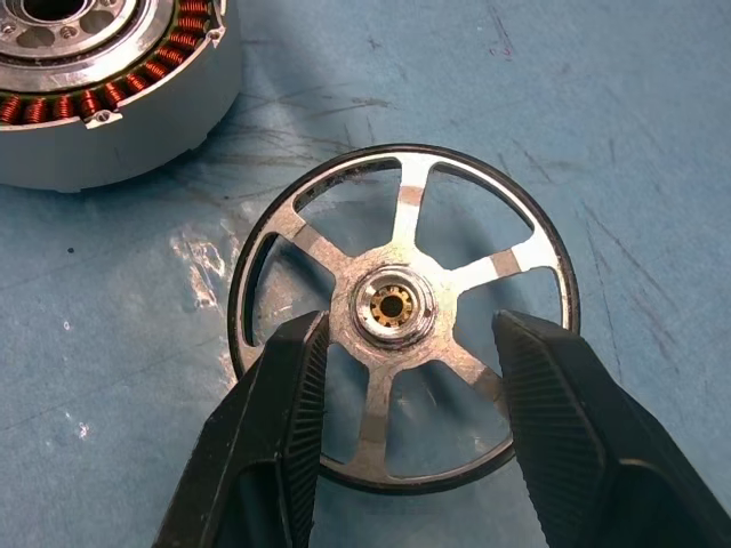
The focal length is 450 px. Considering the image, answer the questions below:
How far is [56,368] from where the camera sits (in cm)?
11.5

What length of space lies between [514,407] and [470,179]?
0.199 feet

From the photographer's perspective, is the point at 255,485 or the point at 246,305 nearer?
the point at 255,485

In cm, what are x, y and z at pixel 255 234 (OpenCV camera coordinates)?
(-2.9, -1.2, 12.2)

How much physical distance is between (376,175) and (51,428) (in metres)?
0.115

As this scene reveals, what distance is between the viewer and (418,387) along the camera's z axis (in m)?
0.124

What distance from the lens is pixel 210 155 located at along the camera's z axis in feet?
0.456

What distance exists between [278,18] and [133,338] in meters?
0.120

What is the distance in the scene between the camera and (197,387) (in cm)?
11.9

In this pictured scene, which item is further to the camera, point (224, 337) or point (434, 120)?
point (434, 120)

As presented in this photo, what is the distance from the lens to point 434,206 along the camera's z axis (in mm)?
145

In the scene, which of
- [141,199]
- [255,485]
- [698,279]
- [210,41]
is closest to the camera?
[255,485]

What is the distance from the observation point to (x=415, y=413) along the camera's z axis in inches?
4.83

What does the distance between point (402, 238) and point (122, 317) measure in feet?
0.260

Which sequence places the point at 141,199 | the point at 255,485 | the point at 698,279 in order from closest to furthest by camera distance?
the point at 255,485 → the point at 141,199 → the point at 698,279

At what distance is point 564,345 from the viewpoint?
0.077 m

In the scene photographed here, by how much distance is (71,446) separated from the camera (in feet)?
0.363

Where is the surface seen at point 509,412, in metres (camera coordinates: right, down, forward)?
(0.032, 0.029, 0.096)

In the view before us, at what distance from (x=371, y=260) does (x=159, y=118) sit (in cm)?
6.3

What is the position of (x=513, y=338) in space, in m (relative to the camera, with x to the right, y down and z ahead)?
(0.030, 0.012, 0.089)

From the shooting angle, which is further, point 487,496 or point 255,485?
point 487,496

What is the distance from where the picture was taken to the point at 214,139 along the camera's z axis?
0.462 ft

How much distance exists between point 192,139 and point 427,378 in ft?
0.303
